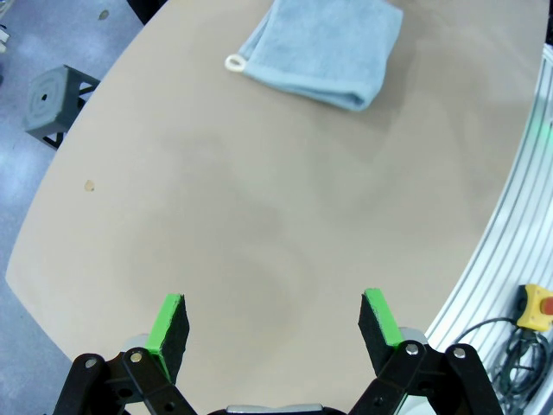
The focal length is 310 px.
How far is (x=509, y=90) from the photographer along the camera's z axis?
0.363 meters

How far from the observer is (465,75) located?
37.0cm

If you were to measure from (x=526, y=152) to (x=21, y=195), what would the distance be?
214.0 centimetres

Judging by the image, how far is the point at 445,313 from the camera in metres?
0.473

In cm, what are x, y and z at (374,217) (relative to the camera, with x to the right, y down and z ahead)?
(12.0, 0.6, 36.6)

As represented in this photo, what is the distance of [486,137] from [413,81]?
13.2 cm

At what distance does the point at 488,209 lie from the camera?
1.161ft

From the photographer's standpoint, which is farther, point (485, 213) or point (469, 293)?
point (469, 293)

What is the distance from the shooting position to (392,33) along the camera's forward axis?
35.9cm

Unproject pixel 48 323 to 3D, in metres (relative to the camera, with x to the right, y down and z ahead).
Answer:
(-0.367, 0.180, 0.389)

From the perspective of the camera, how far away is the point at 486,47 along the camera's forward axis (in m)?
0.371

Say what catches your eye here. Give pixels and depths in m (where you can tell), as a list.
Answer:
- red button (548, 306)
- towel (324, 47): 0.370 m

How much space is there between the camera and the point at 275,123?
15.13 inches

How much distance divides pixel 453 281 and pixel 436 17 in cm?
40.0

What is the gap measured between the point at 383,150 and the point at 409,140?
0.133 feet

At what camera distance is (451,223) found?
14.06 inches

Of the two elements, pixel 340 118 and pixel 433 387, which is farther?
pixel 340 118
